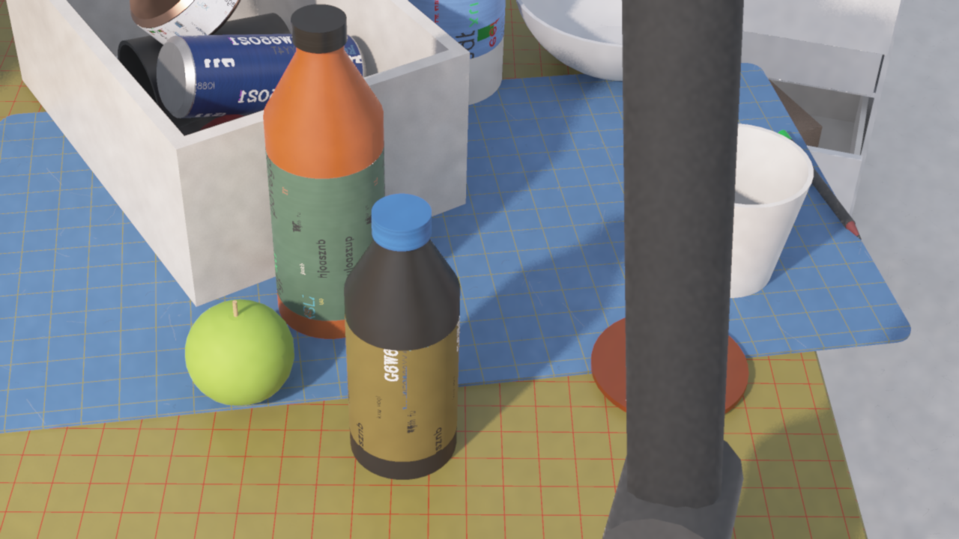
Q: Nearer to camera: the point at (x=181, y=126), or the point at (x=250, y=127)?
(A) the point at (x=250, y=127)
(B) the point at (x=181, y=126)
A: (A)
Q: What is the depth value of the bottle seen at (x=321, y=171)?
(A) 576 mm
(B) 405 mm
(C) 285 mm
(D) 820 mm
A: (D)
Q: Please report the distance between the lens and the point at (x=186, y=132).
(A) 516 mm
(B) 1058 mm
(C) 252 mm
(D) 123 mm
A: (B)
Q: Compute the norm of the vector from the point at (x=559, y=459) to the bottle seen at (x=321, y=171).
(A) 339 mm
(B) 548 mm
(C) 209 mm
(D) 886 mm
A: (C)
